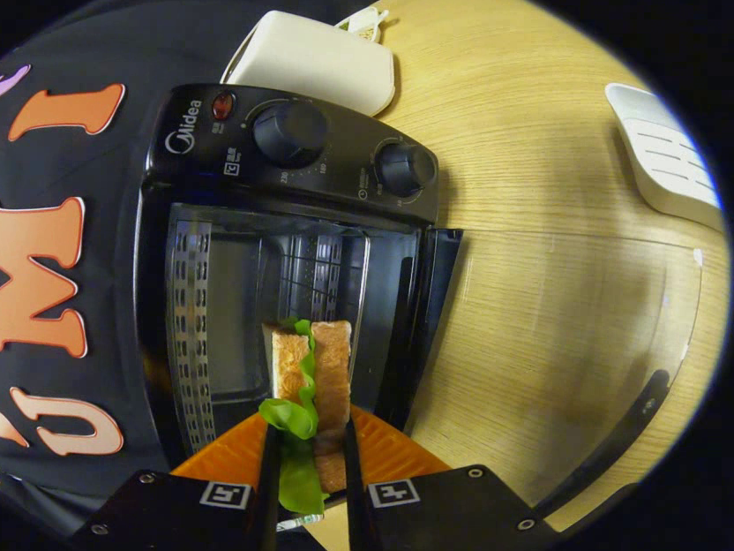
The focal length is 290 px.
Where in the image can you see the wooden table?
(528, 95)

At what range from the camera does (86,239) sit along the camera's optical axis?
0.344 metres

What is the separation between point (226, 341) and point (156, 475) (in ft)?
0.848

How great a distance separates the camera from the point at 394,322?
18.8 centimetres

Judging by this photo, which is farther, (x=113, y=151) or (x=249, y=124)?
(x=113, y=151)

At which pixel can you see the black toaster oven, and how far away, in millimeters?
[298,153], 103 millimeters

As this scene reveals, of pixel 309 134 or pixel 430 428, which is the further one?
pixel 430 428

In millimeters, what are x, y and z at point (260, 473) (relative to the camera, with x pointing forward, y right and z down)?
(70, -32, 77)

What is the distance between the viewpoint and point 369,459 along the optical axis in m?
0.086

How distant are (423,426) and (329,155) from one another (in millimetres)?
223

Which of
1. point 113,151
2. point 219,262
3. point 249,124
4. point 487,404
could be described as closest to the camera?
point 249,124

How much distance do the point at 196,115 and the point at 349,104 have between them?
0.600 feet

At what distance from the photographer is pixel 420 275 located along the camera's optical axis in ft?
0.601

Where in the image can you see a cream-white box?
[316,56]

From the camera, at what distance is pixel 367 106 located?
0.746 ft

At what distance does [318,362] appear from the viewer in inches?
4.99

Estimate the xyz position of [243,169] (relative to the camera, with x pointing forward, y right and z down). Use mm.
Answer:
(99, -46, -49)

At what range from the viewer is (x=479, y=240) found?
0.612 feet

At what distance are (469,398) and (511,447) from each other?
0.175 ft

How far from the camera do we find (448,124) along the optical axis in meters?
0.203
